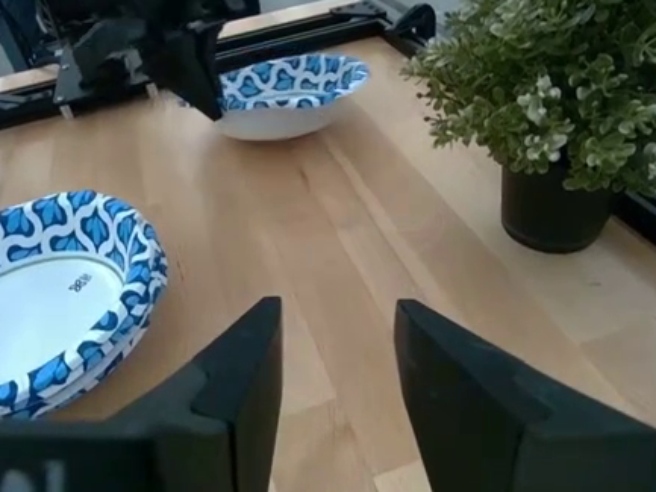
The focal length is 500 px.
Tell me how far the end effector's fingertips are from the small green potted plant.
a) 37.3 centimetres b) 20.1 centimetres c) 10.9 centimetres
b
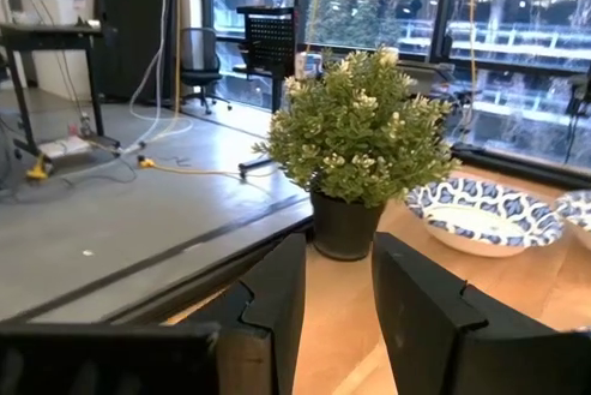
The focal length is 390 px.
Tell me how far the end effector's fingertips are from the small green potted plant.
a) 21.6 centimetres b) 87.4 centimetres c) 43.5 centimetres
a
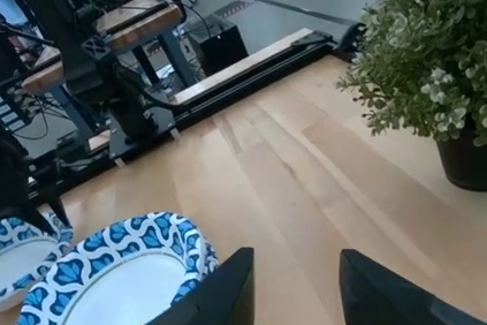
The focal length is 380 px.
Tell me how far the end effector's fingertips are from the small green potted plant.
a) 33.6 centimetres b) 105.5 centimetres c) 18.9 centimetres d) 59.5 centimetres
c
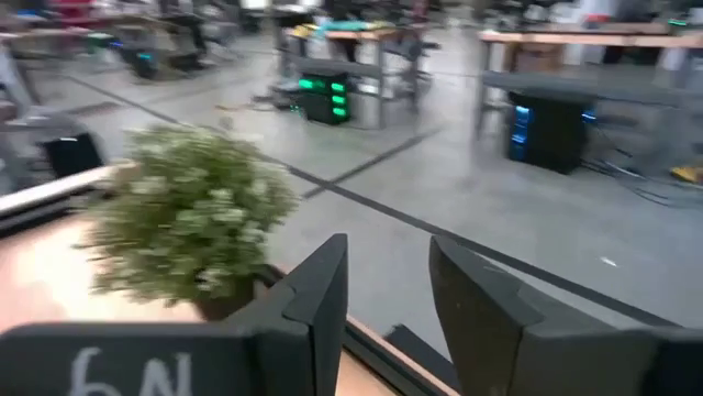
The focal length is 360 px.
Tell me how far the end effector's fingertips are from the small green potted plant.
a) 12.3 centimetres b) 22.0 centimetres
b
